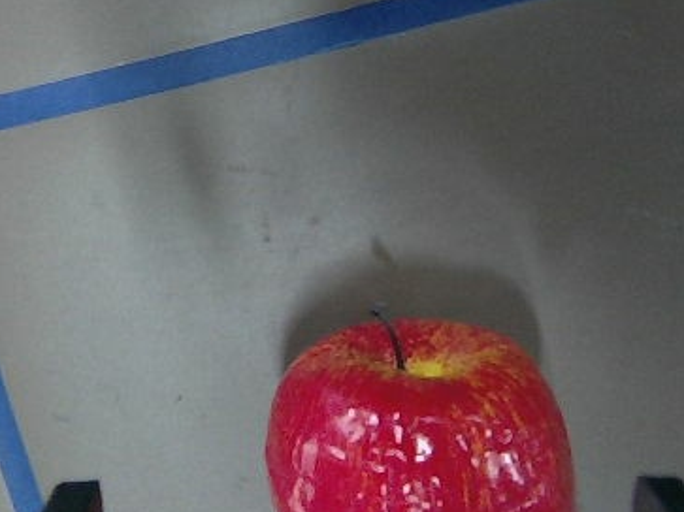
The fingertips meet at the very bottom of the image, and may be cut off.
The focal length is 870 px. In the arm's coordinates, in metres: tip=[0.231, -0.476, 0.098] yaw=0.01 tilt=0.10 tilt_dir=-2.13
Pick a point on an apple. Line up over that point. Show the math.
Apple: pixel (419, 456)
Where the gripper would land: (367, 373)
Error right in the image ≈ 0.012 m
Error up in the image ≈ -0.013 m
Image right, in the arm's axes = (cos(yaw), sin(yaw)) = (cos(0.01), sin(0.01)) = (1.000, 0.010)
Image up, in the arm's axes = (-sin(yaw), cos(yaw)) = (-0.010, 1.000)
Move = error right * image right + error up * image up = 0.012 * (1.000, 0.010) + (-0.013) * (-0.010, 1.000) = (0.012, -0.013) m
Target = tip + move = (0.231, -0.476) + (0.012, -0.013) = (0.243, -0.489) m
Distance to move = sqrt(0.012^2 + (-0.013)^2) = 0.018 m
Lined up to begin with (within 0.02 m)? 0.018 < 0.02, so yes
